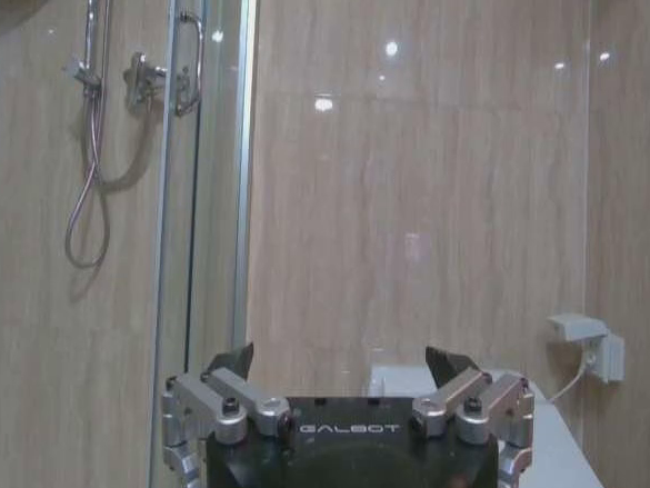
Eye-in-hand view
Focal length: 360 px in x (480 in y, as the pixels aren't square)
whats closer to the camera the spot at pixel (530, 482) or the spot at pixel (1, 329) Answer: the spot at pixel (530, 482)
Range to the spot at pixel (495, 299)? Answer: 42 in
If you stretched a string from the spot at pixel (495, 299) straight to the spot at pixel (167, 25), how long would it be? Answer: 47 in
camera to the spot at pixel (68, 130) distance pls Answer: 43 in
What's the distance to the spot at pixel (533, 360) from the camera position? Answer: 42 in
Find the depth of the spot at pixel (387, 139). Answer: 44 in
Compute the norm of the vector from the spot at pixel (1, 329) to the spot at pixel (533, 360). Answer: 62 in
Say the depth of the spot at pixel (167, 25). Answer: 43 in
